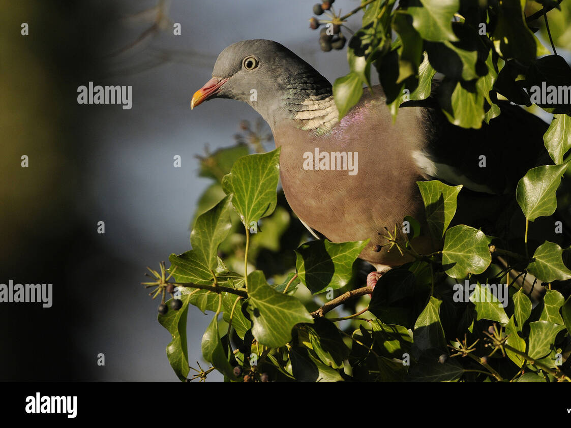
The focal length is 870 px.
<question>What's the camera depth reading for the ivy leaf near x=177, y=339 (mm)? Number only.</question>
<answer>436</answer>
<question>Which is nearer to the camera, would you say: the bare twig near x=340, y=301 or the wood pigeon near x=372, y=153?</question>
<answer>bare twig</answer>
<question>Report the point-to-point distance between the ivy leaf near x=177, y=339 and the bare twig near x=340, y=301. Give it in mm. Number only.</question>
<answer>98</answer>
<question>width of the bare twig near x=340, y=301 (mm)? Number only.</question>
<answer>4</answer>
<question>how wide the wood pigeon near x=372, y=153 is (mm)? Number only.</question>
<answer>124</answer>
